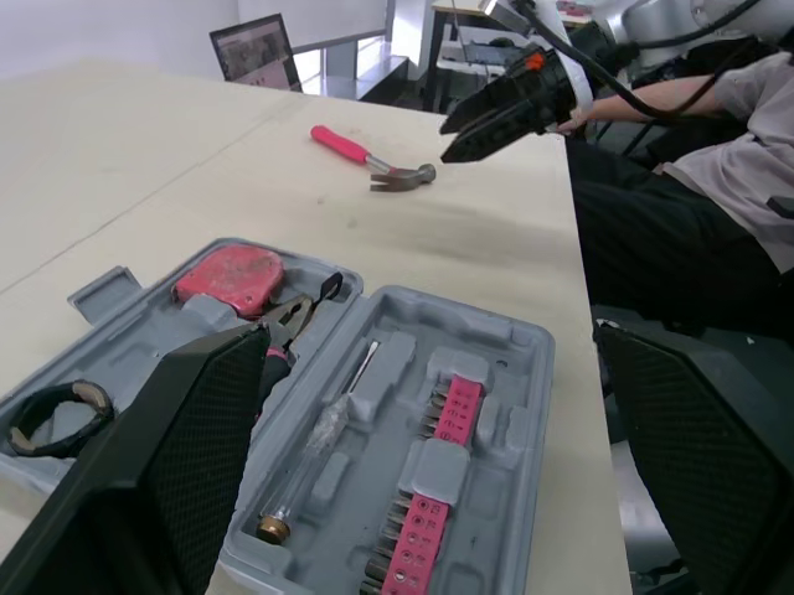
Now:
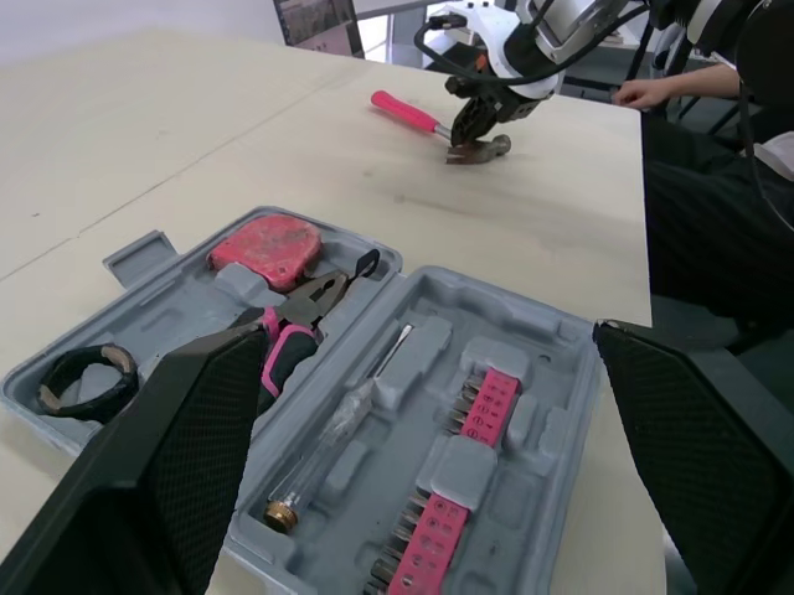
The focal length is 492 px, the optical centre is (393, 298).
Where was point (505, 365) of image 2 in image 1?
[468, 371]
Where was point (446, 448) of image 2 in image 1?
[422, 451]
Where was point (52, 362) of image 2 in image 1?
[21, 404]
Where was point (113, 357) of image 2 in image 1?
[85, 393]
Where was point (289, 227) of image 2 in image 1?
[252, 256]
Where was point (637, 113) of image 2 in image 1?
[560, 137]
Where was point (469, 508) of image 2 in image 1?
[450, 504]
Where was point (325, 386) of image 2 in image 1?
[303, 404]
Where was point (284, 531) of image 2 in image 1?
[278, 542]
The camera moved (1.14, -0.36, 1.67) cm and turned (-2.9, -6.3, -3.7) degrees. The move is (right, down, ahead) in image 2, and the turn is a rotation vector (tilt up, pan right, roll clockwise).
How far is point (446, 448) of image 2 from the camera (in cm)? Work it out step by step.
Same point in image 1: (422, 451)
Lens distortion: small
Without the rotation = (422, 451) rotated by (2.9, 6.3, 3.7) degrees = (467, 429)
Shift in x = 467 − 446 = 21 px
Pixels from centre = 467 − 393 = 74 px
Depth = (focal length × move right − pixels from centre × move ahead) / shift = (492 × 1.14 − 74 × 1.67) / 21 = (560.88 − 123.58) / 21 = 437.3 / 21 = 20.8 cm
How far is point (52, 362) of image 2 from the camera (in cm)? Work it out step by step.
Same point in image 1: (21, 404)
Lens distortion: small
Without the rotation = (21, 404) rotated by (2.9, 6.3, 3.7) degrees = (98, 351)
Shift in x = 98 − 52 = 46 px
Pixels from centre = 98 − 393 = -295 px
Depth = (focal length × move right − pixels from centre × move ahead) / shift = (492 × 1.14 − (-295) × 1.67) / 46 = (560.88 − (-492.65)) / 46 = 1053.53 / 46 = 22.9 cm
